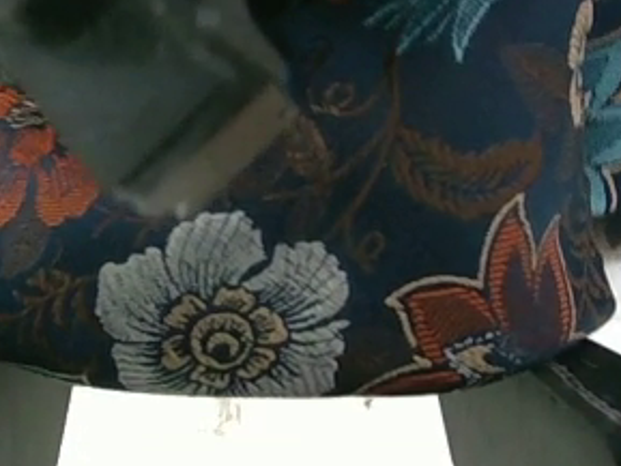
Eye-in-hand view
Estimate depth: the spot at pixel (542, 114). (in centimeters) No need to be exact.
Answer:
~10 centimeters
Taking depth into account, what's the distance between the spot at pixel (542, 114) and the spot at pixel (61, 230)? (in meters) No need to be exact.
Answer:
~0.06 meters
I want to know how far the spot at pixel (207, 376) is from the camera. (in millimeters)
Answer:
~99 millimeters
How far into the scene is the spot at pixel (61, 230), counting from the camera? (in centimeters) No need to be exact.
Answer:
~10 centimeters
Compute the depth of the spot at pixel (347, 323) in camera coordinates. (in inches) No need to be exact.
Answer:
~4 inches
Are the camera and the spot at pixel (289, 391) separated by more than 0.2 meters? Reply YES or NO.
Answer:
NO
